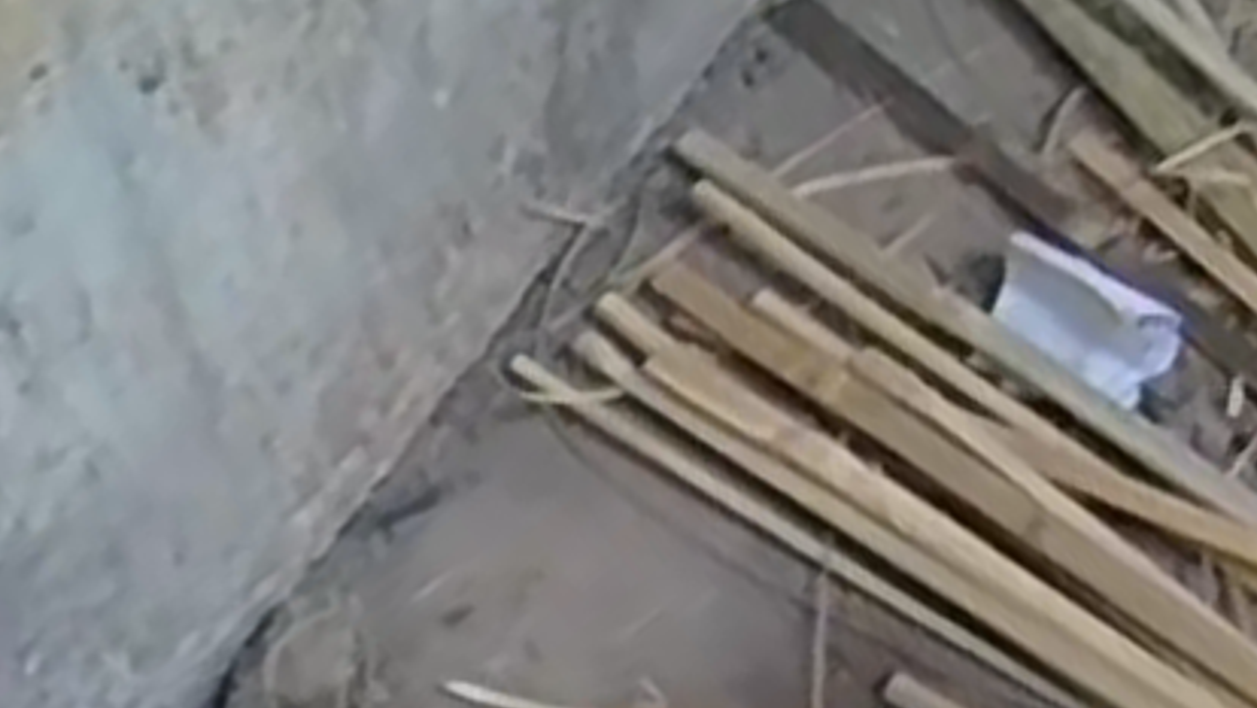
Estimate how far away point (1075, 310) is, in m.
1.002
